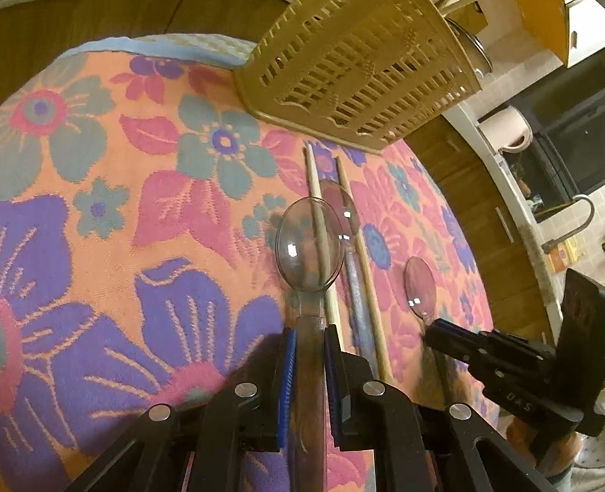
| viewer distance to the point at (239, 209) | 143 mm |
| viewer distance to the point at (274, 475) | 90 mm |
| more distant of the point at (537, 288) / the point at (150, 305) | The point at (537, 288) |
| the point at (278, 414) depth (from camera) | 68 mm |
